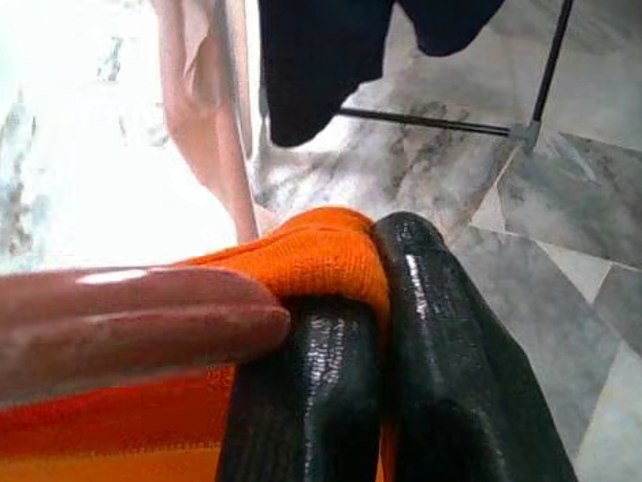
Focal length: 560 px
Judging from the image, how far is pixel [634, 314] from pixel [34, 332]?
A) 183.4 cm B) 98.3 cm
B
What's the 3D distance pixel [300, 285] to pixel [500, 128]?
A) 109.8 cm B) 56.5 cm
A
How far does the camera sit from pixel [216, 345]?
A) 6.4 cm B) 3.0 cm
A
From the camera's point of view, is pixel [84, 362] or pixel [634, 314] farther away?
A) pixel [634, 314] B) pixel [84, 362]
A
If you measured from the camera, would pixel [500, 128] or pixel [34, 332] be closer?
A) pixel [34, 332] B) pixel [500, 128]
A
